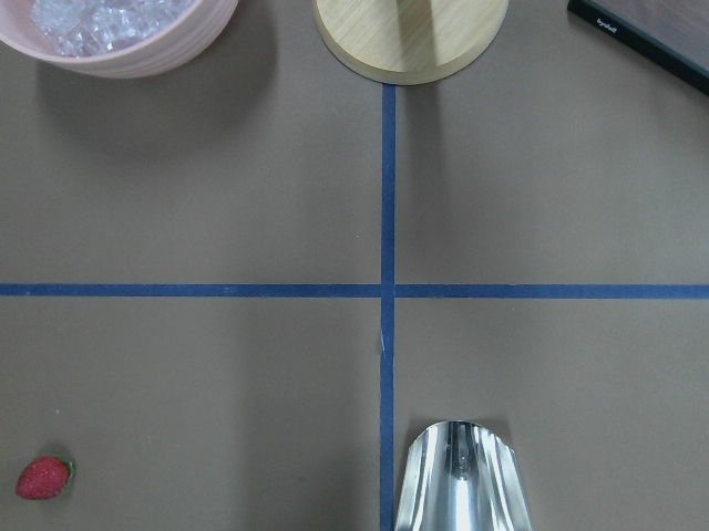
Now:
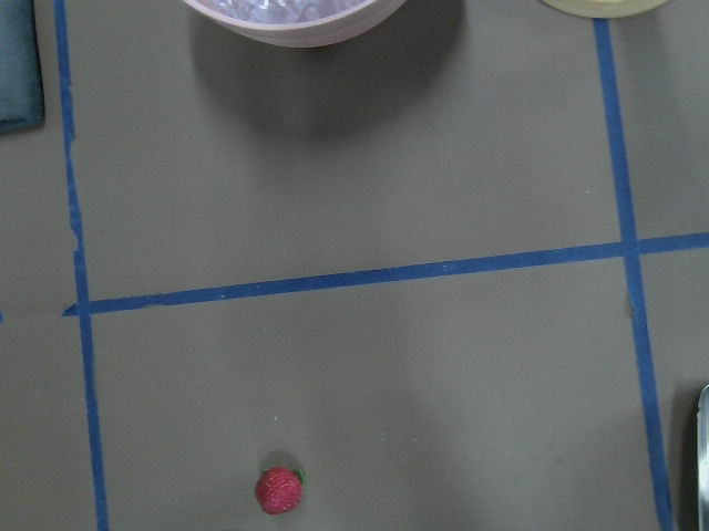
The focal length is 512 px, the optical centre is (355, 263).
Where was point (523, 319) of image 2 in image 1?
[287, 344]
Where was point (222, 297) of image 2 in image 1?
[27, 293]
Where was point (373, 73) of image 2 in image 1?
[189, 107]
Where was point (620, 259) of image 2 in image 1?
[378, 300]
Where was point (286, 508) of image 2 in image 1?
[41, 495]
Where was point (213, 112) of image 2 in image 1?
[45, 124]
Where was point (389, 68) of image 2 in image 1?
[203, 104]
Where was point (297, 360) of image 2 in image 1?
[84, 359]
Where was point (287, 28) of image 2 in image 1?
[67, 61]
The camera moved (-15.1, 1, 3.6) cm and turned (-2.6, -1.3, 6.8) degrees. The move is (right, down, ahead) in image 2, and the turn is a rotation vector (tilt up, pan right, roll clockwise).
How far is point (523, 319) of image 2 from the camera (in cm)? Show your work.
Match in image 1: (287, 344)
Lens distortion: small
With the camera's turn undone = (287, 344) rotated by (2.6, 1.3, -6.8) degrees = (308, 327)
Parallax in x = 308 - 523 = -215 px
Pixels from centre = 308 - 355 = -47 px
Depth = (focal length × move right - pixels from centre × move ahead) / parallax = (512 × (-15.1) - (-47) × 3.6) / (-215) = (-7731.2 - (-169.2)) / (-215) = -7562 / (-215) = 35.2 cm
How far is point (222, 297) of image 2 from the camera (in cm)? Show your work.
Match in image 1: (27, 293)
Lens distortion: small
With the camera's turn undone = (27, 293) rotated by (2.6, 1.3, -6.8) degrees = (49, 307)
Parallax in x = 49 - 222 = -173 px
Pixels from centre = 49 - 355 = -306 px
Depth = (focal length × move right - pixels from centre × move ahead) / parallax = (512 × (-15.1) - (-306) × 3.6) / (-173) = (-7731.2 - (-1101.6)) / (-173) = -6629.6 / (-173) = 38.3 cm
